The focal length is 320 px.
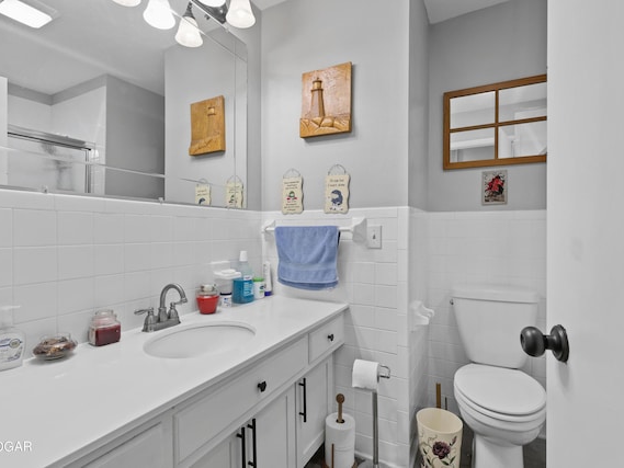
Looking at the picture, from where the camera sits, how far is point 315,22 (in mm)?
1731

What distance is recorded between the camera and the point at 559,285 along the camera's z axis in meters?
0.60

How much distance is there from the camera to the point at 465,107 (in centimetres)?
198

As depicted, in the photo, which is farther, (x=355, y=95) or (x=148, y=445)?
(x=355, y=95)

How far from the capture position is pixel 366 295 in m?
1.60

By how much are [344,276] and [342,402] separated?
610 mm

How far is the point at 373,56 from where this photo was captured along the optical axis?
159 cm

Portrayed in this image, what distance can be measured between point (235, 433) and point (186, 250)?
0.74m

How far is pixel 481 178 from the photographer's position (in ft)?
6.29

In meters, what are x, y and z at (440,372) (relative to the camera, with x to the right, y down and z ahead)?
(0.79, 0.86, 2.00)

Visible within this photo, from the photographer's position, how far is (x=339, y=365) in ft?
5.40

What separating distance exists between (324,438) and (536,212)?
164 centimetres

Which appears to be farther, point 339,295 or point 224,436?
point 339,295

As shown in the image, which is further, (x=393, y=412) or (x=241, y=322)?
(x=393, y=412)

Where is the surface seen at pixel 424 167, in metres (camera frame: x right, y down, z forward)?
(0.68, -0.40, 1.94)

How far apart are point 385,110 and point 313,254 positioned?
2.60ft

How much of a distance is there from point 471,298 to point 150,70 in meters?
1.94

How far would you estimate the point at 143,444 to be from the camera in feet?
2.05

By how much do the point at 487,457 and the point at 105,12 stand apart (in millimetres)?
2356

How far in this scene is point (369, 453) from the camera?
1.58 m

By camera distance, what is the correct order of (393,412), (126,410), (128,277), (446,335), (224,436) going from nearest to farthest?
(126,410) → (224,436) → (128,277) → (393,412) → (446,335)

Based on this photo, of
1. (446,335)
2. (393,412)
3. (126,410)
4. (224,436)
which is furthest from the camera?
(446,335)

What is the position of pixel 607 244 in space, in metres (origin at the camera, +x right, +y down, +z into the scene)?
(0.37, 0.01, 0.42)
